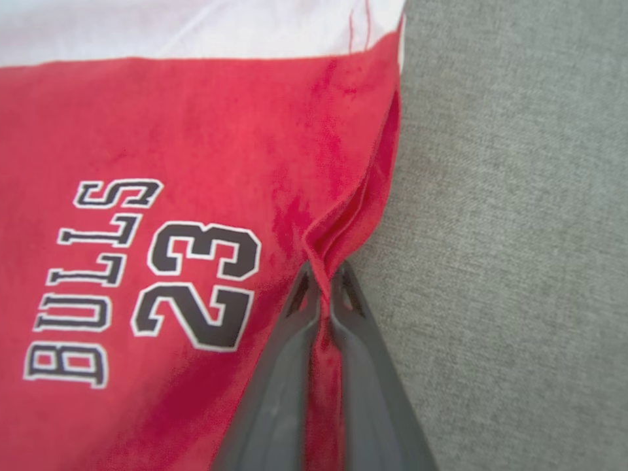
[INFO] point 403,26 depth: 106 millimeters
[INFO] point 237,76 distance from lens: 113 millimeters
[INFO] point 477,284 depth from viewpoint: 90 millimeters
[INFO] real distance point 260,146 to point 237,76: 28 millimeters
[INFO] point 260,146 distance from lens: 105 millimeters
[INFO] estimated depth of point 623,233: 85 millimeters
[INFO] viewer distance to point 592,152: 90 millimeters
